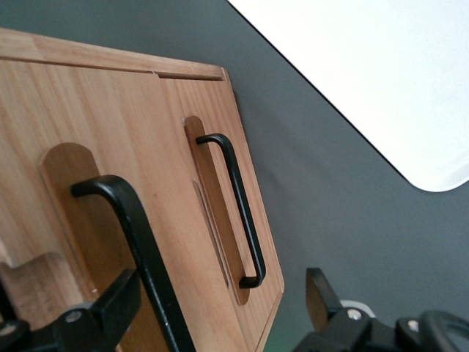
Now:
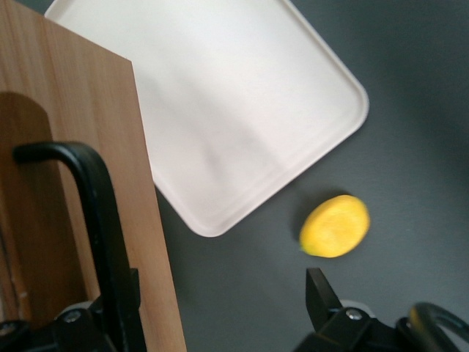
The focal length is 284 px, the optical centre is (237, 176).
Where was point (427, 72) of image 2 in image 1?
out of view
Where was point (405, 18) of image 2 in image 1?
out of view
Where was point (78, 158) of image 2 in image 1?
on the gripper
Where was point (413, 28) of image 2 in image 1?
out of view
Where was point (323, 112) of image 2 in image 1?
out of view
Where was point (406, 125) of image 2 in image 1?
out of view
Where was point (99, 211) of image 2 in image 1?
on the gripper
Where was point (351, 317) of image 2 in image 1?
on the gripper
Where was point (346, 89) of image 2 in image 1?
out of view
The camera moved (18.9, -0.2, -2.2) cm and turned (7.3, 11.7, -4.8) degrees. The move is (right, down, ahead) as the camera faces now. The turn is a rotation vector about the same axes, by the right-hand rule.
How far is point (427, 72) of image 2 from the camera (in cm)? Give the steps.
Same point in image 1: out of view, so can't triangulate
Depth by eye ≈ 30.8 cm
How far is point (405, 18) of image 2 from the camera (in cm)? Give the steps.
Same point in image 1: out of view, so can't triangulate
Depth by eye ≈ 30.6 cm
